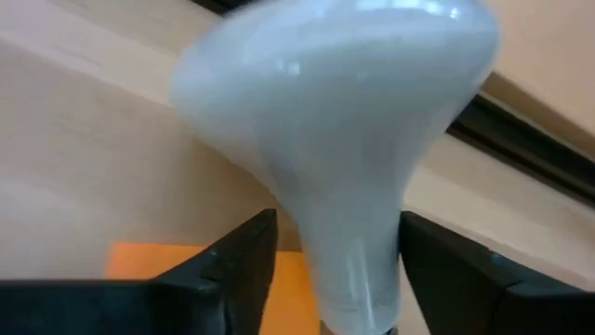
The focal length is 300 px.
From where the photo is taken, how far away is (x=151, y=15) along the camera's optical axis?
0.12 m

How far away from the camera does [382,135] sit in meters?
0.08

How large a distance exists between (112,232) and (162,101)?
0.05m

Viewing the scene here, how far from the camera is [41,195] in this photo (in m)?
0.10

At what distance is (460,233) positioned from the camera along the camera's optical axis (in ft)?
0.53

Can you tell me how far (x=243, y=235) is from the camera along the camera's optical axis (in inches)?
3.17

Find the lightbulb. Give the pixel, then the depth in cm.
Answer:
[349, 140], 8.2 cm

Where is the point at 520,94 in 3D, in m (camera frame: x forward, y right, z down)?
(0.214, 0.158, -0.055)

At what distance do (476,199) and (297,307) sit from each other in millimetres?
121

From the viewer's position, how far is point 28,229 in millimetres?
93

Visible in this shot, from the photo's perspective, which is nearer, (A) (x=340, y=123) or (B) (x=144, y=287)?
(B) (x=144, y=287)

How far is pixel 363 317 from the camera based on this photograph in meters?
0.10

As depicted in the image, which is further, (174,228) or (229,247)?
(174,228)

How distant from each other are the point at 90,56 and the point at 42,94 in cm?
2.1

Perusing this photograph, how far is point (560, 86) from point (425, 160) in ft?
0.56

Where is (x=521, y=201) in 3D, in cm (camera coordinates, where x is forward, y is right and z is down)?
(18.6, 13.8, 1.9)

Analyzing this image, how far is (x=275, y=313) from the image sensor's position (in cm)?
11.5

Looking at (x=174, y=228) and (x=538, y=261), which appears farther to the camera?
(x=538, y=261)
